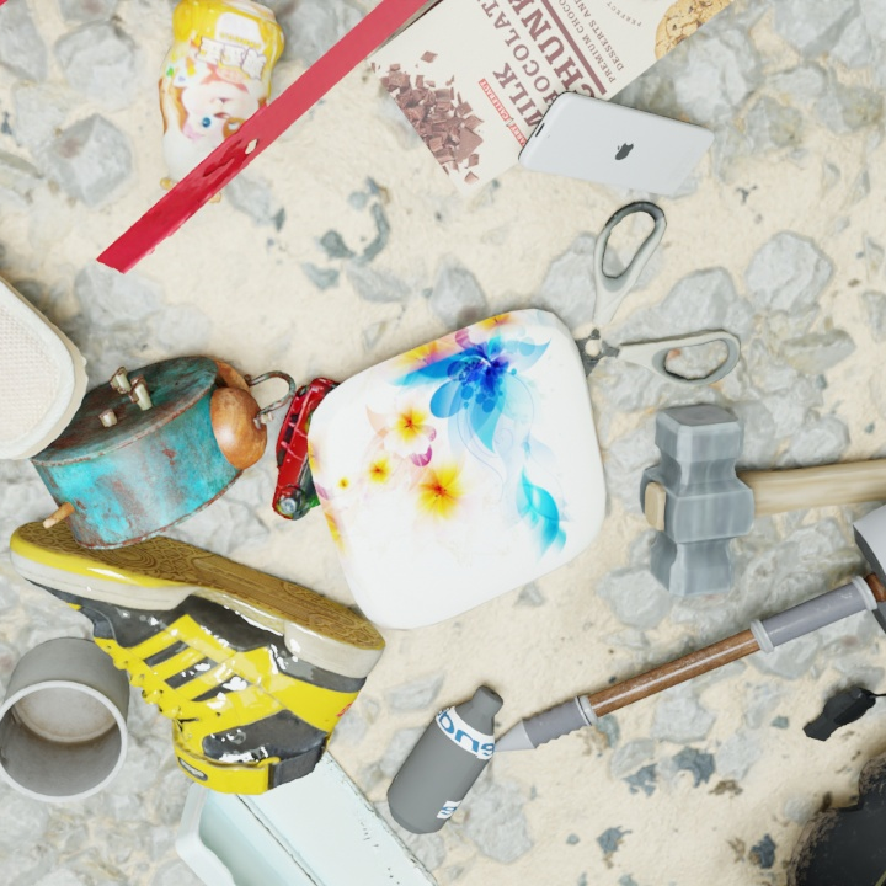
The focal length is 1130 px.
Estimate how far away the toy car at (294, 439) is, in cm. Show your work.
Edges: (316, 378), (293, 520)
Real size across the view ≈ 8.9 cm
Size in the image = √((316 − 293)² + (520 − 378)²) = 144 px
Distance = focal length × real size ÷ size in the image = 1130 × 8.9 ÷ 144 = 69.8 cm
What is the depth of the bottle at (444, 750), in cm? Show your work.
Edges: (494, 691), (401, 826)
Real size across the view ≈ 11.2 cm
Size in the image = √((494 − 401)² + (826 − 691)²) = 164 px
Distance = focal length × real size ÷ size in the image = 1130 × 11.2 ÷ 164 = 77.2 cm
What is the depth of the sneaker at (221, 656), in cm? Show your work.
Edges: (10, 540), (349, 708)
Real size across the view ≈ 23.6 cm
Size in the image = √((349 − 10)² + (708 − 540)²) = 378 px
Distance = focal length × real size ÷ size in the image = 1130 × 23.6 ÷ 378 = 70.6 cm
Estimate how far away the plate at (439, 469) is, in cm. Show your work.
Edges: (325, 518), (593, 410)
Real size across the view ≈ 17.9 cm
Size in the image = √((593 − 325)² + (518 − 410)²) = 289 px
Distance = focal length × real size ÷ size in the image = 1130 × 17.9 ÷ 289 = 70.0 cm
